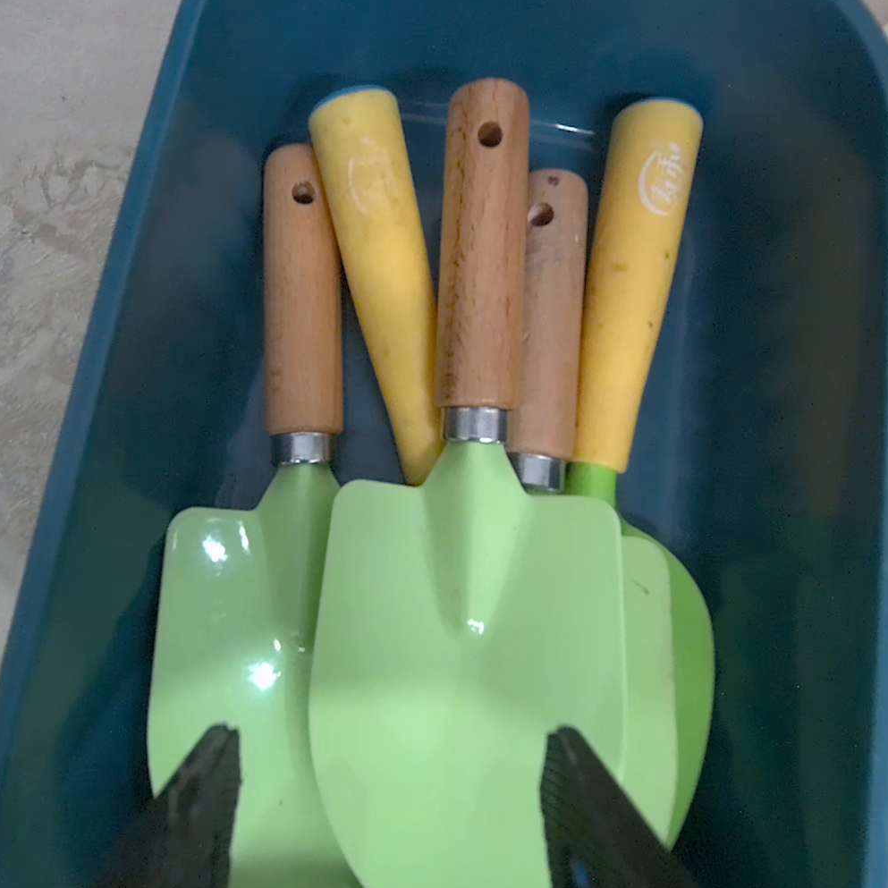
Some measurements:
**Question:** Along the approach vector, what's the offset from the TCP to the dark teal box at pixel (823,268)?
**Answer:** approx. 0.079 metres

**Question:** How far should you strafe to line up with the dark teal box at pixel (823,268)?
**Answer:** 0.099 metres right

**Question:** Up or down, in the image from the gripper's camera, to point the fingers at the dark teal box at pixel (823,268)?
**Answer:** up

